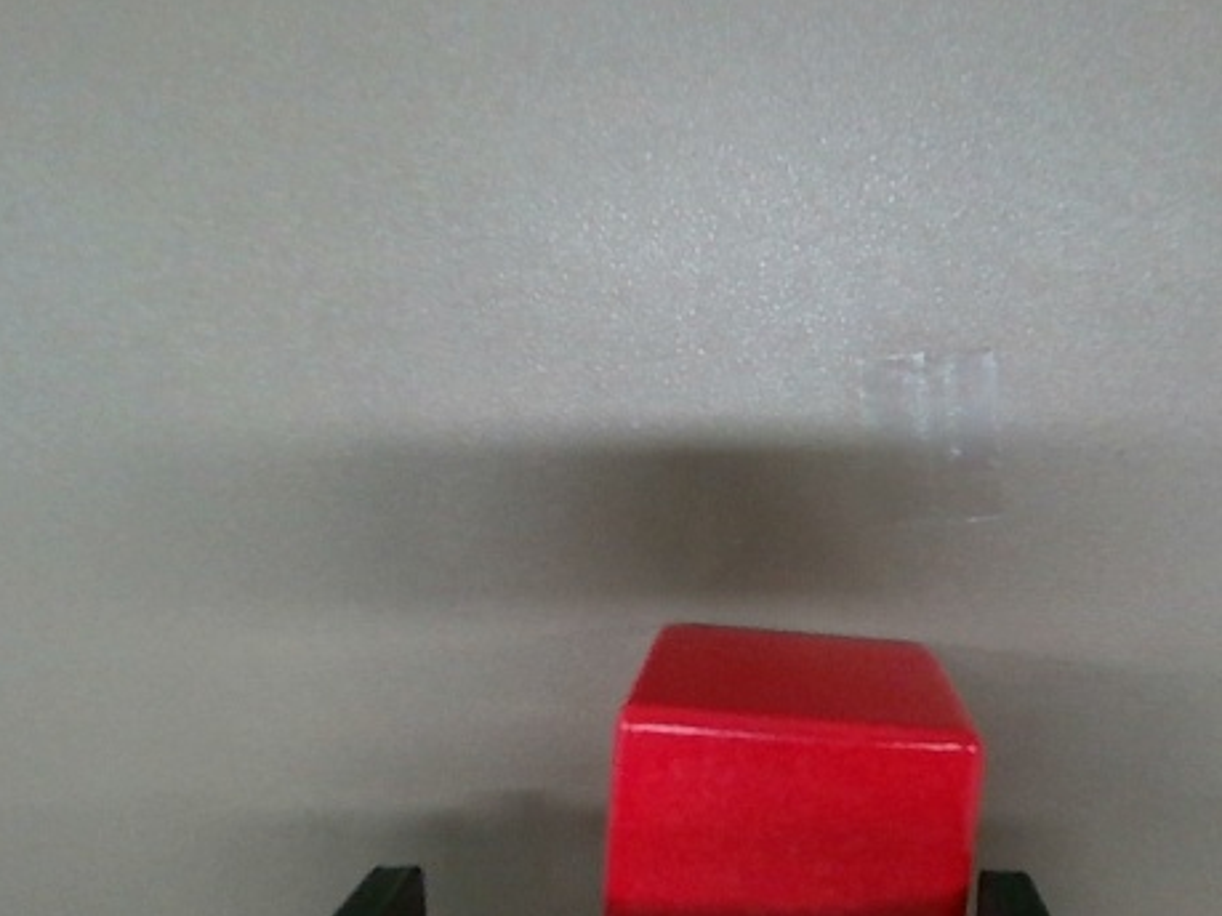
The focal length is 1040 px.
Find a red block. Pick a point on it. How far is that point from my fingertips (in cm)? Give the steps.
Where the fingertips would meet: at (702, 902), depth ≈ 16.4 cm
Red block: at (797, 768), depth ≈ 13.6 cm
Forward = object depth - fingertip depth = 13.6 - 16.4 = -2.8 cm
Right of the fingertips ≈ 1.4 cm
Down from the fingertips ≈ -2.9 cm
Total distance = sqrt(forward^2 + right^2 + down^2) = sqrt((-2.8)^2 + 1.4^2 + (-2.9)^2) = 4.3 cm
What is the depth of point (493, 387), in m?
0.178
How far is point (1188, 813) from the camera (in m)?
0.190
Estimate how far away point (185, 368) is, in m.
0.178
